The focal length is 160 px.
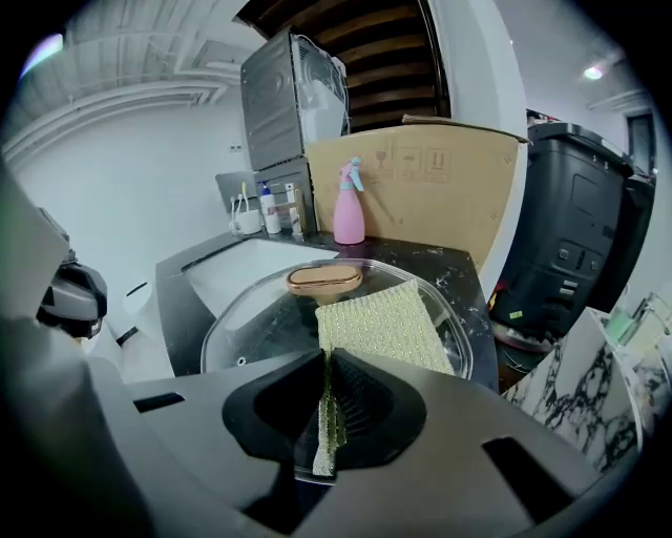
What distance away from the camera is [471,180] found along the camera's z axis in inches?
9.28

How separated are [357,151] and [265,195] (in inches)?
14.75

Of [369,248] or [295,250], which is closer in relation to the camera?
[369,248]

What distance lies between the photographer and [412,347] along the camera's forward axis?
0.357 feet

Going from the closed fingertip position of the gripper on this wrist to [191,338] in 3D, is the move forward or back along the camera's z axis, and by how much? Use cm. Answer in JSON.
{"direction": "forward", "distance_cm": 6.6}

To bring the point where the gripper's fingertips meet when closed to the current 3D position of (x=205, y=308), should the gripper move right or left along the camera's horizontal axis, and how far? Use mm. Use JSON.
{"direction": "left", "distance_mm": 219}

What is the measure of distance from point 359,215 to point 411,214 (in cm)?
12.9

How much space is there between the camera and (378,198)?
375mm

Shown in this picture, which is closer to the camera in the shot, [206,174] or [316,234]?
[316,234]

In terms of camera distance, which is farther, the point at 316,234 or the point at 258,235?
the point at 258,235

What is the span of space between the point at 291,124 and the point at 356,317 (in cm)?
96.6

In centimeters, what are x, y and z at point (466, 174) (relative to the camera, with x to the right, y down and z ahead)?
(26.9, -19.3, 23.6)

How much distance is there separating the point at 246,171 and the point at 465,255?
8.596 feet

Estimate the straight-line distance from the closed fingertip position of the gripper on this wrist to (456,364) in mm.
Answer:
130

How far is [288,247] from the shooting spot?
503 millimetres

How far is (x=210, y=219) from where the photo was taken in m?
1.787

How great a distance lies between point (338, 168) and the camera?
0.384m

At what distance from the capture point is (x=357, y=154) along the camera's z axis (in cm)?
33.5

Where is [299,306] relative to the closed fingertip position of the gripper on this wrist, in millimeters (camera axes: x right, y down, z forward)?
(-42, -1, 117)

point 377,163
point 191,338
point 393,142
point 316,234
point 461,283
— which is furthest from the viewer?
point 316,234

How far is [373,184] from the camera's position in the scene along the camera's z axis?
1.180ft

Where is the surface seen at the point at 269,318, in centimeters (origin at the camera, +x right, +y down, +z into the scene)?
(-8.9, 6.7, 20.5)

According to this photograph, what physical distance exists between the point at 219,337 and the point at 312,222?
468 millimetres

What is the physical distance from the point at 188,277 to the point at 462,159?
768 mm

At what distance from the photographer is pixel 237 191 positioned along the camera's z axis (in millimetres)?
1870

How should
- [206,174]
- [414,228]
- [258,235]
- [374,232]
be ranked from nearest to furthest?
[414,228] < [374,232] < [258,235] < [206,174]

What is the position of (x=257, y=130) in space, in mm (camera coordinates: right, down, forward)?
(-472, -867, 741)
